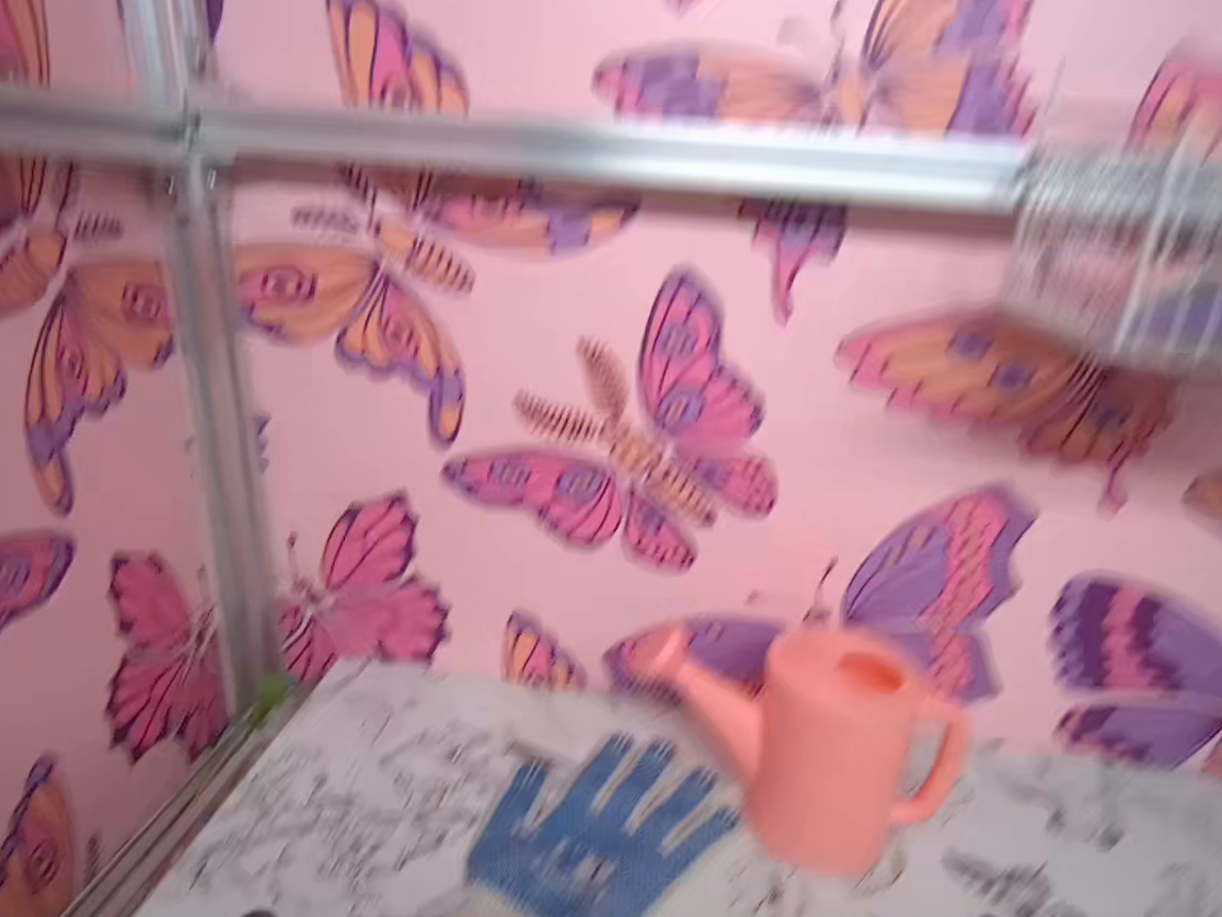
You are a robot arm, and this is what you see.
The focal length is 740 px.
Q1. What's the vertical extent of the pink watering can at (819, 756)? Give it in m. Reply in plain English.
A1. Its top is 0.121 m up.

